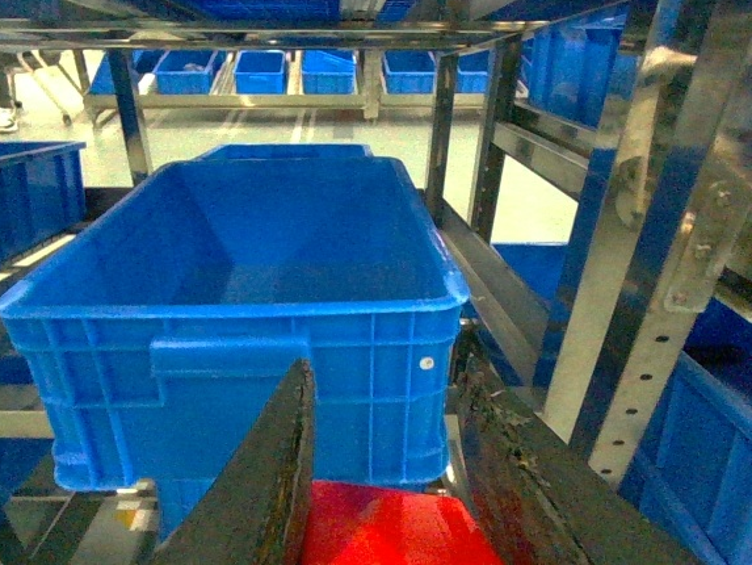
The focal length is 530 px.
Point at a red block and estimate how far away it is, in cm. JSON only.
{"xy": [391, 527], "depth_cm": 7.8}
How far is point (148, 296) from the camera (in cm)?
60.7
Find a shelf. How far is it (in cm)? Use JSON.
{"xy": [595, 291], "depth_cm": 44.6}
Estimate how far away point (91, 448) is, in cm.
39.5
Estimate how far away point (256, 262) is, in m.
0.79
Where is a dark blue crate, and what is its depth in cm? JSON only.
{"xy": [242, 291], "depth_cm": 72.2}
